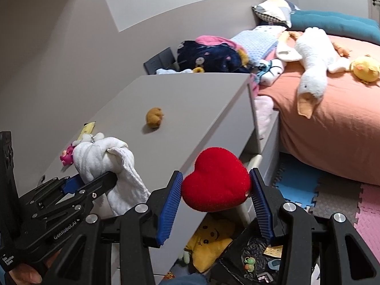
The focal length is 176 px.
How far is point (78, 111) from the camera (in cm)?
48.7
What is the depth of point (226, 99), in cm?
36.7
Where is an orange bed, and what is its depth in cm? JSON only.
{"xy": [357, 124], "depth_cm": 59.1}
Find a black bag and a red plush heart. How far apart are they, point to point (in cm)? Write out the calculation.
Black bag: at (254, 260), depth ~ 65.7 cm
Red plush heart: at (216, 180), depth ~ 10.8 cm
Difference across the image ~ 62.3 cm
Depth difference = 65.7 - 10.8 = 54.9 cm
Straight-line distance = sqrt(difference across the image**2 + depth difference**2) = sqrt(62.3**2 + 54.9**2) = 83.0 cm
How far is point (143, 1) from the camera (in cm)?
57.0
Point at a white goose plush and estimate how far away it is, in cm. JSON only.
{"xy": [314, 67], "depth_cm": 73.7}
